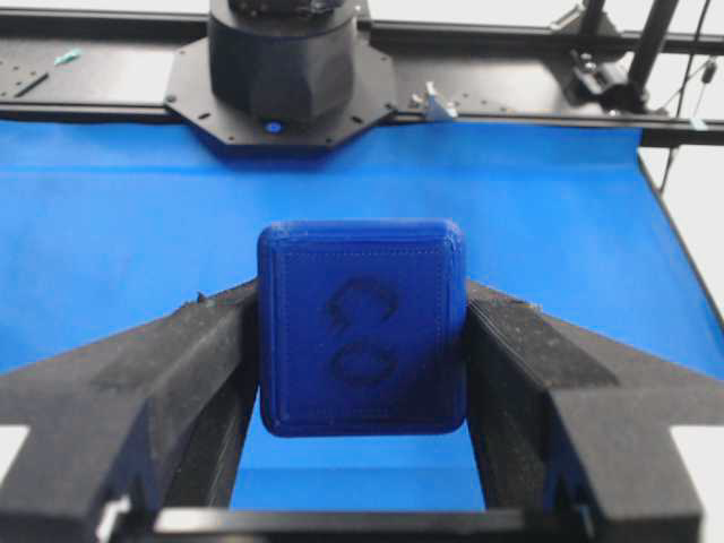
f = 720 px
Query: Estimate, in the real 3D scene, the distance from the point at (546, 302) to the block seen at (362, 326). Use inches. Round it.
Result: 16 in
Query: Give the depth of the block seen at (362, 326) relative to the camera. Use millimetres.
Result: 135 mm
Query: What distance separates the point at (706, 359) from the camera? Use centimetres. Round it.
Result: 48 cm
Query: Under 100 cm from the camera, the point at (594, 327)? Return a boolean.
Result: true
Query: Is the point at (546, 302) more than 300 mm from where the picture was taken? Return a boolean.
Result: true
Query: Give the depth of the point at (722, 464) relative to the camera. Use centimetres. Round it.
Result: 9 cm
